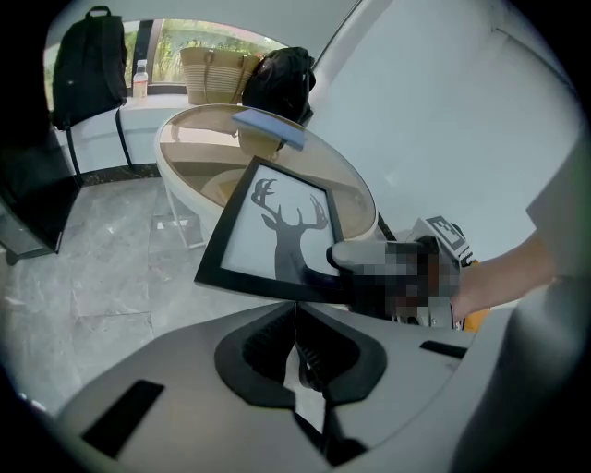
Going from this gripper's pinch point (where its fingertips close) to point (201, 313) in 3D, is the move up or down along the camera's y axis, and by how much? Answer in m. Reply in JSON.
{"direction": "down", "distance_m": 0.224}

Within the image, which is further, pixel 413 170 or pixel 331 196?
pixel 413 170

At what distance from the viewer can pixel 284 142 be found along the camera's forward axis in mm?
347

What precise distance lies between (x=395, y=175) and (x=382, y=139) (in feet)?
1.479

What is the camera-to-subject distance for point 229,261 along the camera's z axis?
117mm

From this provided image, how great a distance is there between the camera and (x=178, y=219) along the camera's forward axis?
0.365m

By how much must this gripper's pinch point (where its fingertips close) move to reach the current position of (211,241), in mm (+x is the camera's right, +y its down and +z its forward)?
(-83, -47, 8)

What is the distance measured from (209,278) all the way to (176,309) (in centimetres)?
48.2

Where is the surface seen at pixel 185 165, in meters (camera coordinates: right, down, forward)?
(-0.159, -0.101, 0.163)

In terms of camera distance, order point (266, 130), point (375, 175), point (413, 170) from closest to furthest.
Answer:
point (266, 130) < point (413, 170) < point (375, 175)

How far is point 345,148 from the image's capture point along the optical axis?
91.5cm

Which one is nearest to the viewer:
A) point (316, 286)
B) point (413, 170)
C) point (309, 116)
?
point (316, 286)

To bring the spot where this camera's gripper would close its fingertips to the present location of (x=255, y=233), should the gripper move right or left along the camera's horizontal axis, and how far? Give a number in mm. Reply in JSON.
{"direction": "left", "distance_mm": 47}

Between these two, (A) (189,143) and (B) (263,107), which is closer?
(A) (189,143)

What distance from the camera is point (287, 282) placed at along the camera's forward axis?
0.127m

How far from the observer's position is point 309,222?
0.562 feet

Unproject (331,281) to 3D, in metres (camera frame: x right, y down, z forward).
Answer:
(0.040, 0.050, 0.143)

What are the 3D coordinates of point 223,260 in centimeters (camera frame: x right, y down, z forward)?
(-6.2, 2.3, 11.6)

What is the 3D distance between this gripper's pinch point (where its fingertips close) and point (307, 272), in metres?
0.032

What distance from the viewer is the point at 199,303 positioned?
1.366 feet

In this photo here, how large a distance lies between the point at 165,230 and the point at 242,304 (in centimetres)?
46.5

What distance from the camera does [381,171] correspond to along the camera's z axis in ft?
4.175

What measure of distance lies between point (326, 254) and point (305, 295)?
5.2 centimetres

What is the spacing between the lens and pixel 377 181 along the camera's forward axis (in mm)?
1353

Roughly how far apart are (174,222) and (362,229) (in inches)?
29.08

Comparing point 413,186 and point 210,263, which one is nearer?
point 210,263

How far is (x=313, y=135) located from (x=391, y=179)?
1150mm
